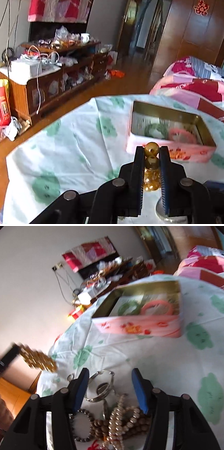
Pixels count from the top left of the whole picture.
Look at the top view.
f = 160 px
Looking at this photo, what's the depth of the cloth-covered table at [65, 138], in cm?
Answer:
The estimated depth of the cloth-covered table at [65, 138] from the camera is 31.3 centimetres.
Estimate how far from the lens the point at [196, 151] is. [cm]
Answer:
The estimated depth of the point at [196, 151] from the camera is 29.4 centimetres.
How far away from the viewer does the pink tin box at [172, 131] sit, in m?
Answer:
The range from the camera to the pink tin box at [172, 131] is 0.401 metres.
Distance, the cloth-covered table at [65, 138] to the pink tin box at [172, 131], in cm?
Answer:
The straight-line distance between the cloth-covered table at [65, 138] and the pink tin box at [172, 131] is 26.9 centimetres.
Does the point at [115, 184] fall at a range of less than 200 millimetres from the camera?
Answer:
Yep
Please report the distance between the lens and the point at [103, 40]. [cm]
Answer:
The distance between the lens and the point at [103, 40] is 266.5 centimetres.
